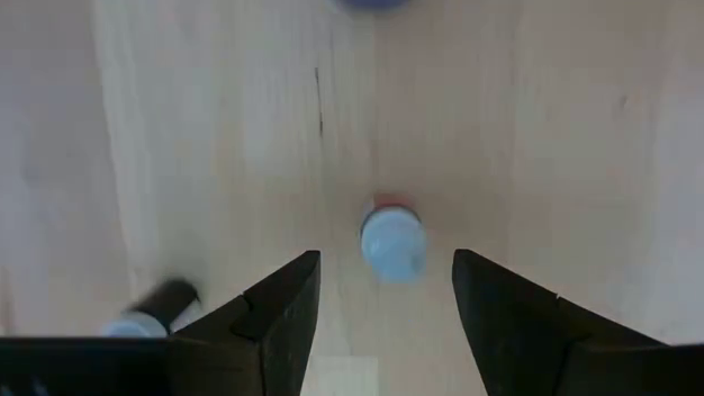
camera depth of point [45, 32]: 127 mm
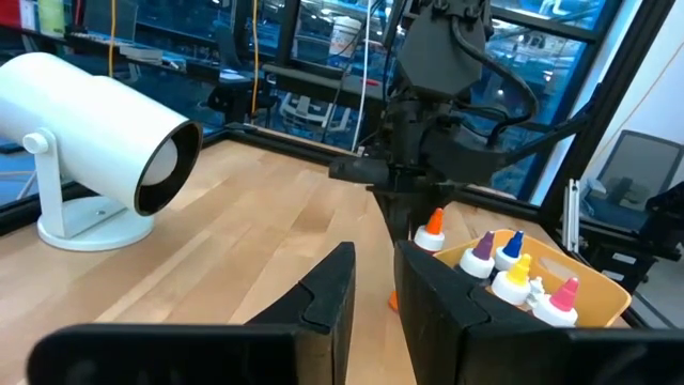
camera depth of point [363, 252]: 469 mm
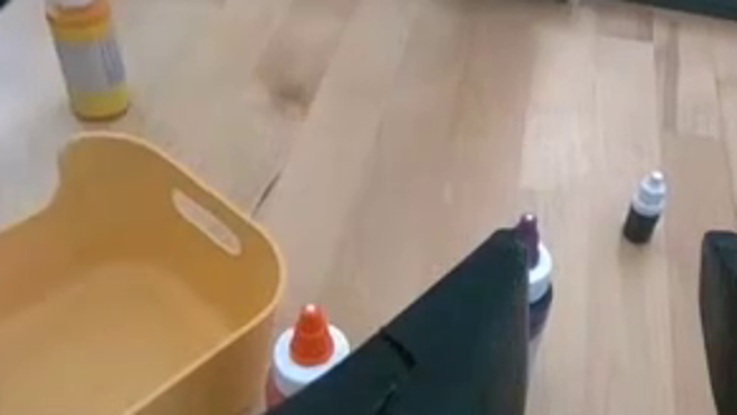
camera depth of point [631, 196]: 505 mm
